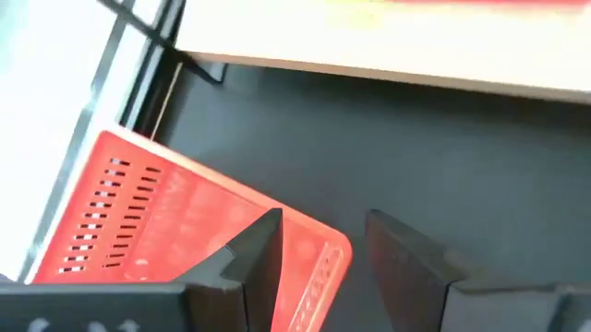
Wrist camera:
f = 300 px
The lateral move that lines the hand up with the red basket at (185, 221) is 8.8 cm left.
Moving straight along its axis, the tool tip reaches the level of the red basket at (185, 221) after 8.3 cm.
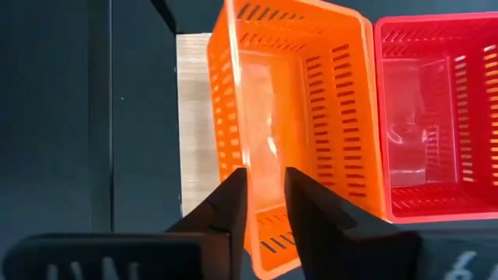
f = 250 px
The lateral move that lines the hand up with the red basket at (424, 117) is 17.7 cm right.
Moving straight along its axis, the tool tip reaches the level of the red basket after 15.9 cm.
